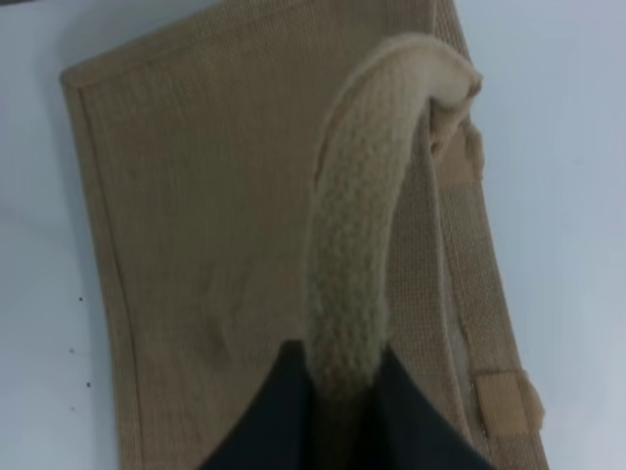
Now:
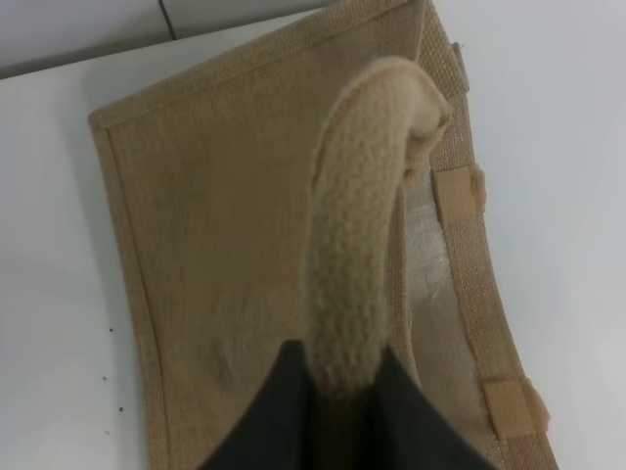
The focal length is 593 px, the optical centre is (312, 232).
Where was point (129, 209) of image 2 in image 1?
[104, 173]
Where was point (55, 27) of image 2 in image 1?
out of view
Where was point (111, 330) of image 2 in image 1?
[80, 299]
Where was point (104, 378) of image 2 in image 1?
[71, 350]
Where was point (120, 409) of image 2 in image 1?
[88, 384]
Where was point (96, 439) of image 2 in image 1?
[61, 417]
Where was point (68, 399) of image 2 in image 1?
[33, 374]
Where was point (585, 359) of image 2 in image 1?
[598, 374]
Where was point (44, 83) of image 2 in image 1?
[16, 22]
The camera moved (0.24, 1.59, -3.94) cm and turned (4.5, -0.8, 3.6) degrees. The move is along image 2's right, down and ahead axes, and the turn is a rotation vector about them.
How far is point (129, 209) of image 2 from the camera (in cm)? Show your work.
In image 1: (104, 173)
Lens distortion: small
With the camera's turn undone = (104, 173) rotated by (-4.5, 0.8, -3.6) degrees = (112, 233)
Shift in y = 233 - 209 = 24 px
Pixels from centre = 233 - 232 = 1 px
Depth = (focal length * move down - pixels from centre * move ahead) / shift = (593 * 1.59 - 1 * (-3.94)) / 24 = (942.87 - (-3.94)) / 24 = 946.81 / 24 = 39.5 cm
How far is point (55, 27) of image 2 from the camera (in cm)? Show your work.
In image 1: out of view, so can't triangulate
Estimated depth ~ 43.6 cm
